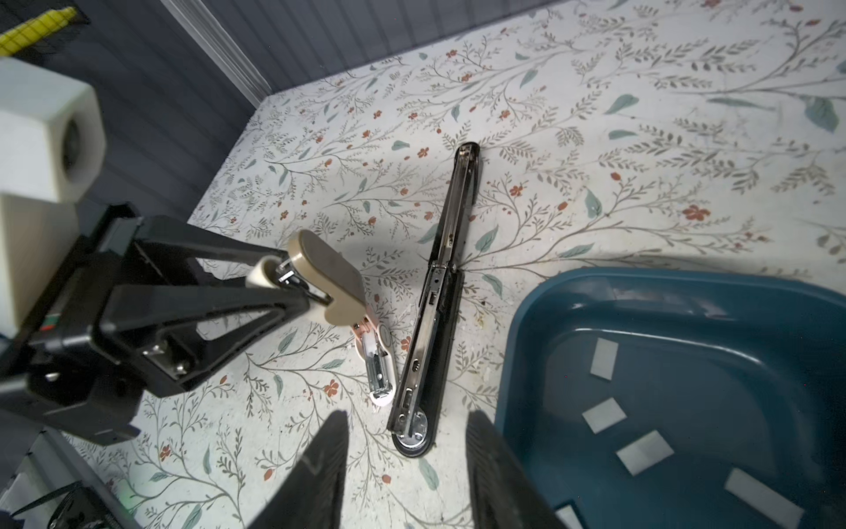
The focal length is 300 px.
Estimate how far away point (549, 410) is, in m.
0.208
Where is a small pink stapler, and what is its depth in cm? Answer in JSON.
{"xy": [377, 362], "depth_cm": 27.0}
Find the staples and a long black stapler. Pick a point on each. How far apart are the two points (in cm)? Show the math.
Staples: pixel (604, 414), depth ≈ 19.3 cm
Long black stapler: pixel (449, 256), depth ≈ 27.8 cm
Offset in the image plane ≈ 13.2 cm
Depth offset = 27.8 − 19.3 = 8.5 cm
Straight-line distance = √(offset in the image plane² + depth offset²) = √(13.2² + 8.5²) = 15.7 cm
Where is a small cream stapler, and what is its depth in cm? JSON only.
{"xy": [320, 279], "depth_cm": 15.8}
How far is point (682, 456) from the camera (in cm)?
17.2
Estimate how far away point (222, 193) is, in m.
0.591
